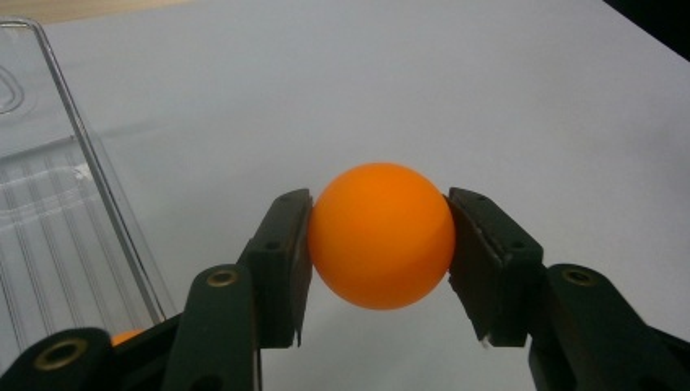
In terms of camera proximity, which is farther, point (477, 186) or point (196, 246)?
point (477, 186)

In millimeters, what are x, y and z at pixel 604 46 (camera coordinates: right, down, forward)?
(300, -173, 405)

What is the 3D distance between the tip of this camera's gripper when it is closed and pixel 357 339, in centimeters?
9.9

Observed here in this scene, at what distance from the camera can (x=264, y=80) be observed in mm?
263

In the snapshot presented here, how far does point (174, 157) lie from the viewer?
0.706ft

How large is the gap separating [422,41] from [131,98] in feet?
0.823

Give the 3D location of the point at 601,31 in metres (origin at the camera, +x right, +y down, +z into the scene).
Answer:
(0.308, -0.197, 0.421)

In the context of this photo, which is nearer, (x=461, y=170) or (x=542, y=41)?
(x=461, y=170)

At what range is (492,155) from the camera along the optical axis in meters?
0.276

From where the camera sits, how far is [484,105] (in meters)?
0.305

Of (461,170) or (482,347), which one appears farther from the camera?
(461,170)

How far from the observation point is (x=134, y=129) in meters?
0.218

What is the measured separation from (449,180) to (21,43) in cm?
30.1

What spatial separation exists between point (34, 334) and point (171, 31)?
0.711ft

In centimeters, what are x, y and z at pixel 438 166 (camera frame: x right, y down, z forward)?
(6.8, -2.1, 25.8)

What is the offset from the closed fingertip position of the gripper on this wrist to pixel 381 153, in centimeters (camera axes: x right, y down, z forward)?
(1.6, -3.7, 13.9)

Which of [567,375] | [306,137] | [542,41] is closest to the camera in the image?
[567,375]

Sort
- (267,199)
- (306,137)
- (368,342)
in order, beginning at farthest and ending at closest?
(306,137)
(267,199)
(368,342)

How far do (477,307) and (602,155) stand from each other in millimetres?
306

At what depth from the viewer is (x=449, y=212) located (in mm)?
84

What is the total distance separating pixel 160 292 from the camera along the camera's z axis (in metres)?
0.176

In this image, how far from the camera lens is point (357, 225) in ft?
0.236

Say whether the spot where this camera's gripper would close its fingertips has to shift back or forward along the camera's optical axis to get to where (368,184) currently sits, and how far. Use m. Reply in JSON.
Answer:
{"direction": "back", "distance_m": 0.039}

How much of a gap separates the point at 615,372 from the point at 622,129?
0.376m

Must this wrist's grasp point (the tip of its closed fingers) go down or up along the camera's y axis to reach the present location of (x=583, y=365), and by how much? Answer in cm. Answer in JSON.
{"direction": "down", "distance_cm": 1.7}

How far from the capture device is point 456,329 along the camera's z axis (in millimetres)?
200
